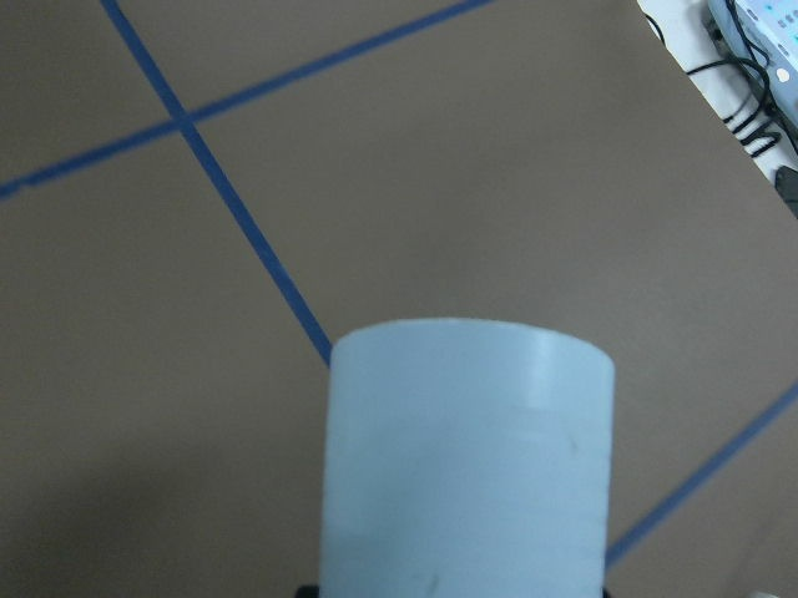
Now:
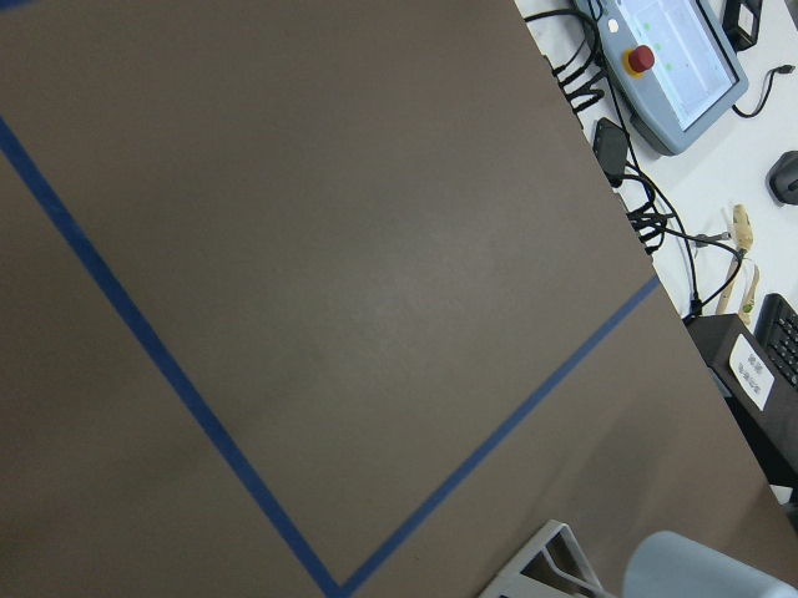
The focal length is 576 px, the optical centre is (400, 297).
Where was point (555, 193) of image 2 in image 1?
[736, 234]
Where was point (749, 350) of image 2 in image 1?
out of view
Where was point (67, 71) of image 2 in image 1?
[280, 143]
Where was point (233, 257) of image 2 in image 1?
[412, 295]
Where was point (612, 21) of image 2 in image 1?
[781, 71]
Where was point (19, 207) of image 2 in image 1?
[240, 251]
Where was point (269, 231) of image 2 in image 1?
[444, 271]
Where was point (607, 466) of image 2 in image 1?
out of view
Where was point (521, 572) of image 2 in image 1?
out of view
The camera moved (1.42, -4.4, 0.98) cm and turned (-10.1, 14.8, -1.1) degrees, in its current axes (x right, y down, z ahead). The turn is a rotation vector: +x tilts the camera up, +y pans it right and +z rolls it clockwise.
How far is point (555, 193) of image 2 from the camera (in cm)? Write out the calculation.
Match in image 1: (736, 234)
Lens distortion: small
Without the rotation = (736, 234) rotated by (10.1, -14.8, 1.1) degrees = (568, 145)
Parallax in y = 145 - 193 = -48 px
Pixels from centre = 145 - 297 = -152 px
Depth = (focal length * move down - pixels from centre * move ahead) / parallax = (576 * (-4.4) - (-152) * 0.98) / (-48) = (-2534.4 - (-148.96)) / (-48) = -2385.44 / (-48) = 49.7 cm
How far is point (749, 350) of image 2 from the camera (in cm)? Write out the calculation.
Match in image 1: out of view, so can't triangulate
Estimated depth ~ 66.0 cm
